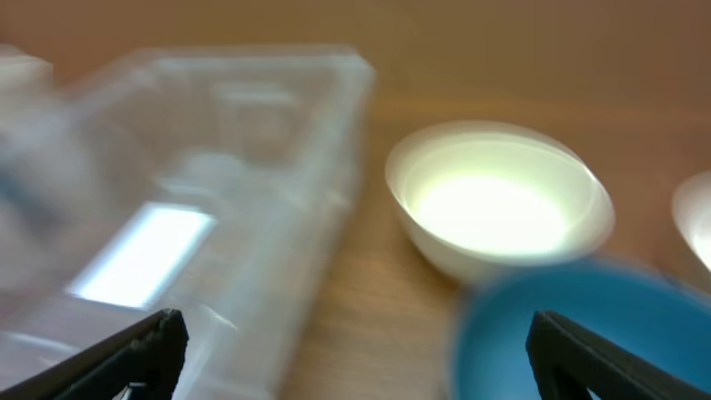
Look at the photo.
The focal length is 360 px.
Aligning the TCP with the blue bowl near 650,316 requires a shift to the right.
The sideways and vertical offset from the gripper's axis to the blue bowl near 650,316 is 0.19m right and 0.09m down.
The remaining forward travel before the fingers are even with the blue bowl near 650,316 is 0.10m.
